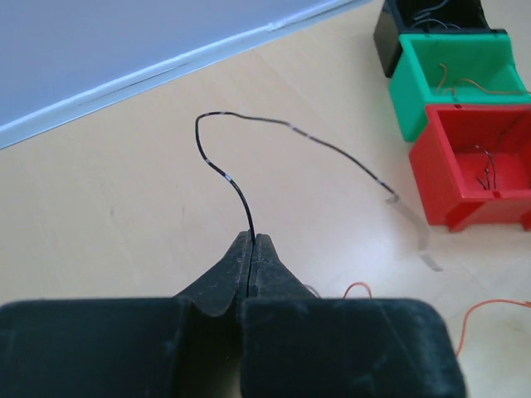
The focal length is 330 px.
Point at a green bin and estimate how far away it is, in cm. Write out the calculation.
Pixel: (478, 58)
Edges: (390, 94), (512, 53)
Size in pixels = sqrt((512 - 390)**2 + (94 - 53)**2) = 129 px
Real size ~ 16.3 cm
Depth = focal length * real size / size in pixels = 330 * 16.3 / 129 = 41.7 cm
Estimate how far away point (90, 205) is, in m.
0.363
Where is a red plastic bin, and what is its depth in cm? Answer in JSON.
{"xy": [470, 155], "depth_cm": 40.9}
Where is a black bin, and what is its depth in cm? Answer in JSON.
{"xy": [458, 16], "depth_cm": 49.4}
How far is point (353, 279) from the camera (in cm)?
33.4
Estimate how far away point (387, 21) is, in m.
0.457
